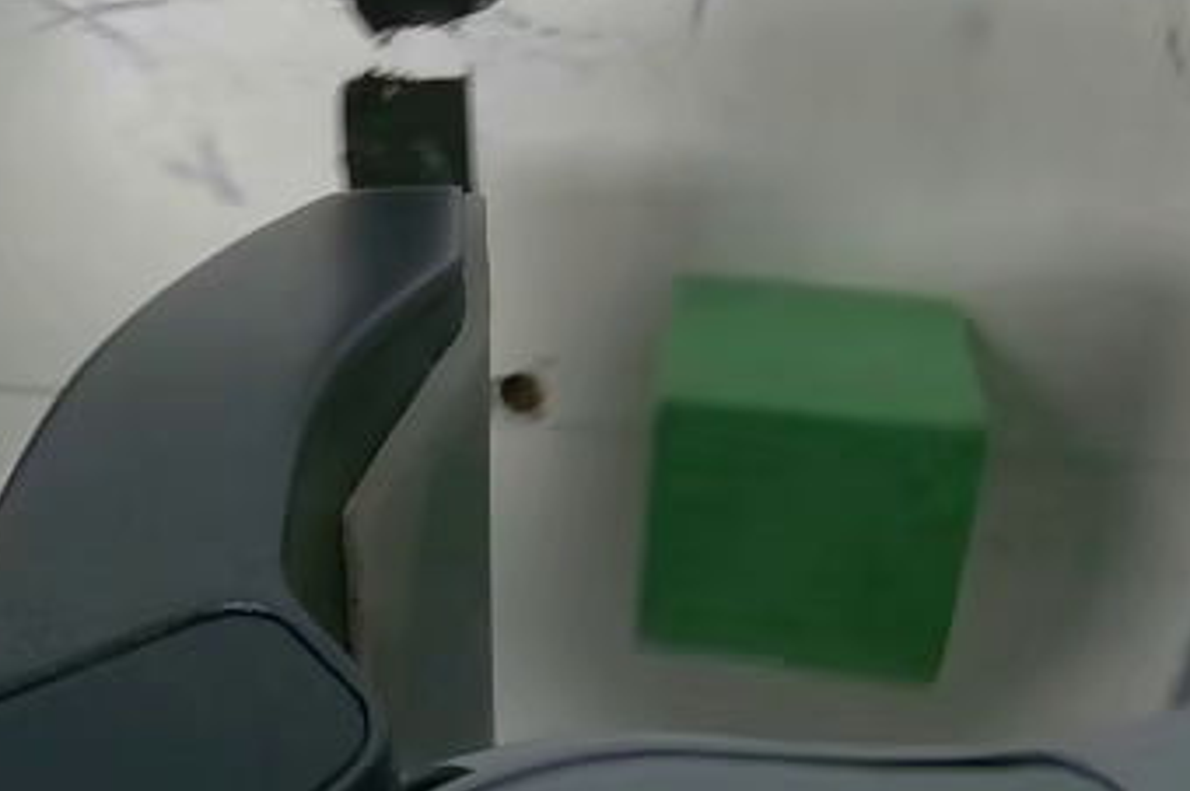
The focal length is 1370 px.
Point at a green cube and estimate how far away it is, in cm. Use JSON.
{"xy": [817, 446], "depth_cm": 15.1}
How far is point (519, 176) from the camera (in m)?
0.186
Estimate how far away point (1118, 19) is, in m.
0.161
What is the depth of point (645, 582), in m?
0.163
